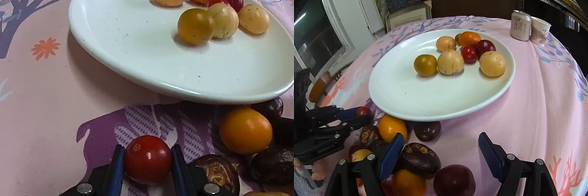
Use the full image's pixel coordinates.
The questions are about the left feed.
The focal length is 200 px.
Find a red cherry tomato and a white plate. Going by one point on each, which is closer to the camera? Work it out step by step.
Red cherry tomato: at (148, 159), depth: about 10.7 cm
White plate: at (136, 50), depth: about 17.9 cm
Compare the depths: 10.7 < 17.9
Answer: red cherry tomato
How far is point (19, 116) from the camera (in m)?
0.14
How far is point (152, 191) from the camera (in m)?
0.12
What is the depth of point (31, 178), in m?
0.12
